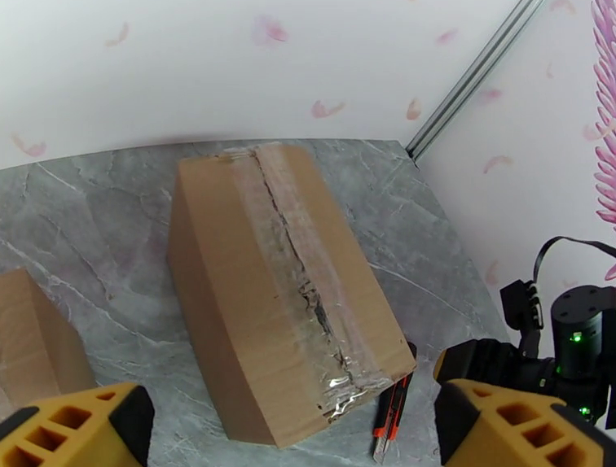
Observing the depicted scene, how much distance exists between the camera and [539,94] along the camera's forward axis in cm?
51.4

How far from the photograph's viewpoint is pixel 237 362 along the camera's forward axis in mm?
208

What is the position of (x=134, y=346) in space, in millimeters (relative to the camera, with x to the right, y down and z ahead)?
(-184, 121, 317)

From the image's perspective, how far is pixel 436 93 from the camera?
65.7 centimetres

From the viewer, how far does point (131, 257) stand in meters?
0.368

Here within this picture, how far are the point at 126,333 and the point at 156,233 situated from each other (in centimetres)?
13.3

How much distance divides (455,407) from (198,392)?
0.311 meters

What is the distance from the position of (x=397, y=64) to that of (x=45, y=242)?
612 millimetres

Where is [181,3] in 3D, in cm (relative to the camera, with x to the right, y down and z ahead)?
(-14.2, -26.4, 30.1)

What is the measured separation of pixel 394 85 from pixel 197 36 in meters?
0.383

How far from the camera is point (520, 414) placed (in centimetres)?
6.8

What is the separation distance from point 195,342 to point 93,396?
0.873 feet

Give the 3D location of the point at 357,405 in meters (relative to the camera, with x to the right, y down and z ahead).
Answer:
(0.035, 0.118, 0.212)

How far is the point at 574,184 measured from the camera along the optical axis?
0.494m

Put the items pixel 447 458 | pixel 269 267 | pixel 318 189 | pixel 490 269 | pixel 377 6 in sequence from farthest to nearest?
pixel 490 269 → pixel 377 6 → pixel 318 189 → pixel 269 267 → pixel 447 458

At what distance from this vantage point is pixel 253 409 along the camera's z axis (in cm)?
20.3

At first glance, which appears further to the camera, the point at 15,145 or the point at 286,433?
the point at 15,145

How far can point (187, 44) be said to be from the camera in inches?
13.97

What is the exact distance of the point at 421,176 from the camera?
725mm

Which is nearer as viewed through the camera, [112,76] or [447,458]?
[447,458]

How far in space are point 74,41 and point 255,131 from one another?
1.104 ft

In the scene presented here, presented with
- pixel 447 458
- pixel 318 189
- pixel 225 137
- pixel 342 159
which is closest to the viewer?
pixel 447 458

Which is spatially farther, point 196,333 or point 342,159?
point 342,159
